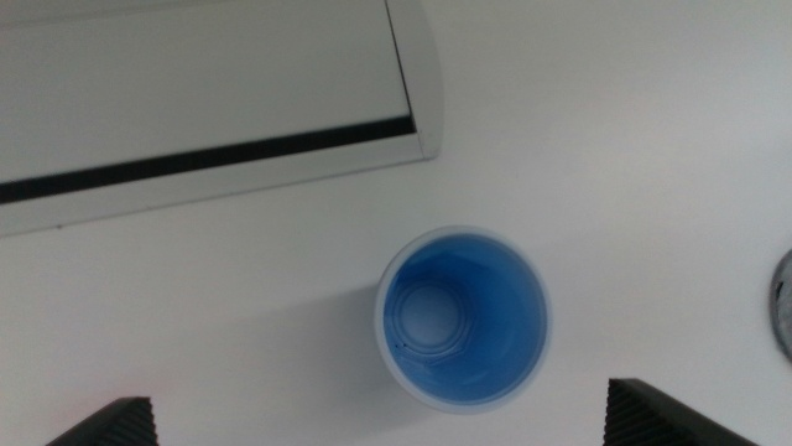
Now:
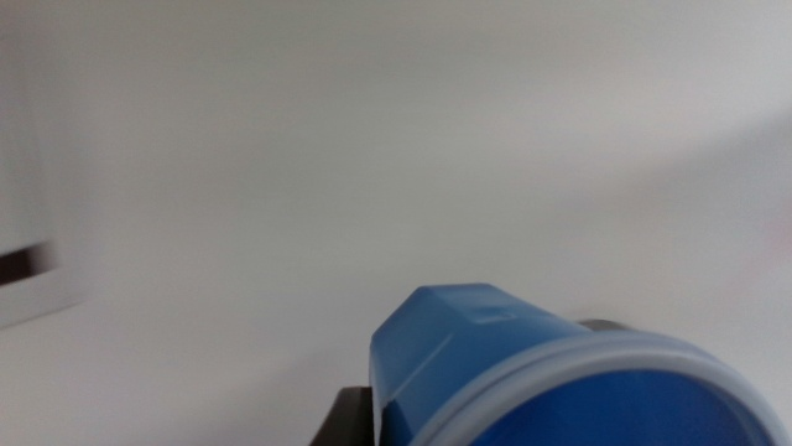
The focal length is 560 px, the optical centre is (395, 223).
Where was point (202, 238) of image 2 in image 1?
[499, 125]
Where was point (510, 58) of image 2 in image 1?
out of view
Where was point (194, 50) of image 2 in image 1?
out of view
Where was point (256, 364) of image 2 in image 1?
[534, 237]
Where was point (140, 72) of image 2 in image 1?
out of view
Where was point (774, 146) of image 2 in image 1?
out of view
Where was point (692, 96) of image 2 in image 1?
out of view
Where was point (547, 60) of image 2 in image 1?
out of view
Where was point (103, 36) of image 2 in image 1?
out of view
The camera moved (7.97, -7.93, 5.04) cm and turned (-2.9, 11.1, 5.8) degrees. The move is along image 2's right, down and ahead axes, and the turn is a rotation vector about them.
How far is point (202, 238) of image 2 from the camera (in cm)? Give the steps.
Match in image 1: (499, 125)
Lens distortion: small
With the camera's turn undone = (499, 125) rotated by (2.9, -11.1, -5.8) degrees = (378, 93)
Disparity in x = 378 - 202 = 176 px
Pixels from centre = 378 - 395 = -17 px
Depth = (focal length * move right - pixels from centre * move ahead) / disparity = (560 * 7.97 - (-17) * 5.04) / 176 = (4463.2 - (-85.68)) / 176 = 4548.88 / 176 = 25.8 cm
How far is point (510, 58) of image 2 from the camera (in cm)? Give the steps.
Match in image 1: out of view, so can't triangulate
Estimated depth ≈ 30.2 cm
